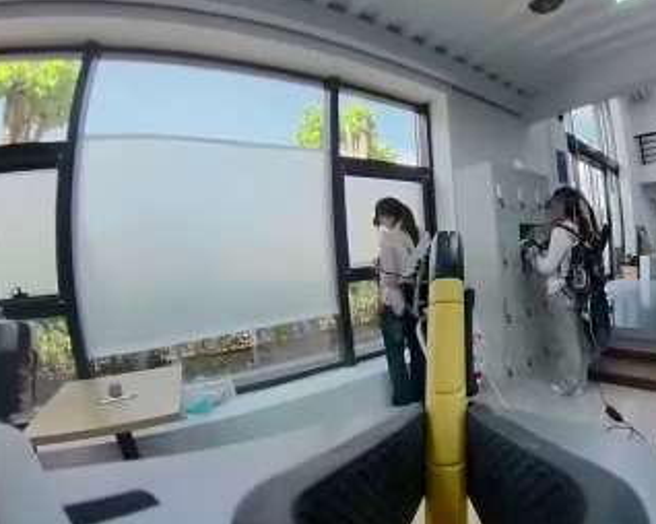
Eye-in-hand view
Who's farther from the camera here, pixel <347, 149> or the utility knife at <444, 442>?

pixel <347, 149>

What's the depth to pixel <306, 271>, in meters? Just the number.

2.34

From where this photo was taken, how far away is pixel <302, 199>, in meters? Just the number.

2.33

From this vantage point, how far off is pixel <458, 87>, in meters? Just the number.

2.35

